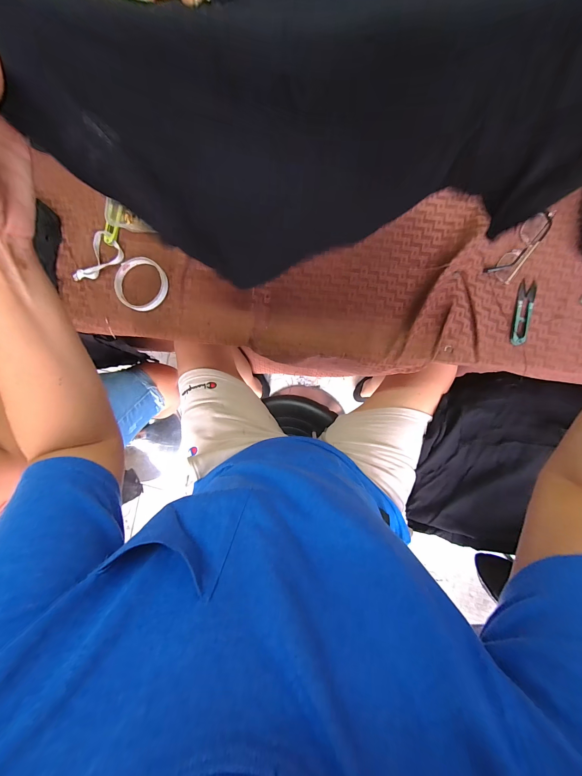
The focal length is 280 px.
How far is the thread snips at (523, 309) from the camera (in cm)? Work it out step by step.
Endpoints: (525, 282), (513, 346)
True span ≈ 10.2 cm
Apparent span = sqrt((525 - 513)^2 + (346 - 282)^2) = 65 px
Depth = focal length * true span / apparent span = 280 * 10.2 / 65 = 43.9 cm
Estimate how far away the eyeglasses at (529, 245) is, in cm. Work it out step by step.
Endpoints: (551, 210), (495, 278)
True span ≈ 13.4 cm
Apparent span = sqrt((551 - 495)^2 + (278 - 210)^2) = 88 px
Depth = focal length * true span / apparent span = 280 * 13.4 / 88 = 42.6 cm
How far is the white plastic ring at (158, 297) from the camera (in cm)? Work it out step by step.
Endpoints: (142, 256), (142, 312)
True span ≈ 9.2 cm
Apparent span = 312 - 256 = 56 px
Depth = focal length * true span / apparent span = 280 * 9.2 / 56 = 46.0 cm
